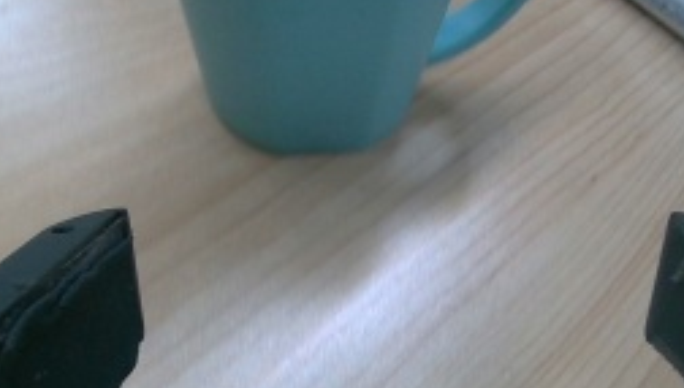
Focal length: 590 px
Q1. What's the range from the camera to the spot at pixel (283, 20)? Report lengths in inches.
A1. 5.9 inches

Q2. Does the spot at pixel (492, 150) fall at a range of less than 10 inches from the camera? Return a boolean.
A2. true

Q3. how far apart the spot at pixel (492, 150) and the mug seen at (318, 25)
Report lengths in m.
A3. 0.083 metres

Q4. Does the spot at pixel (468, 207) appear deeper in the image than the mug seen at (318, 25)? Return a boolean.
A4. true

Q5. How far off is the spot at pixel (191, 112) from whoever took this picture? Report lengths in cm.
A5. 20.4 centimetres

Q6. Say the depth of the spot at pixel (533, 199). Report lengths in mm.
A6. 193 millimetres

